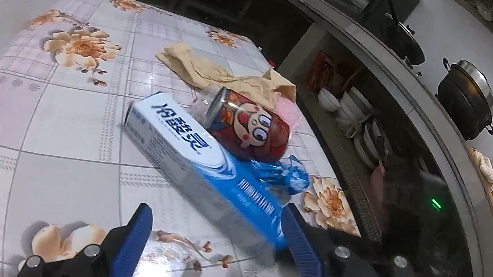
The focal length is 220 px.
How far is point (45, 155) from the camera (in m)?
0.153
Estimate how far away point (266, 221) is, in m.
0.192
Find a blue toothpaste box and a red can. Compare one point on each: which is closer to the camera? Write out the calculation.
Blue toothpaste box: pixel (205, 171), depth ≈ 19.0 cm
Red can: pixel (250, 131), depth ≈ 22.6 cm
Comparison: 19.0 < 22.6
Closer to the camera: blue toothpaste box
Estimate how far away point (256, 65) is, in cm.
52.0
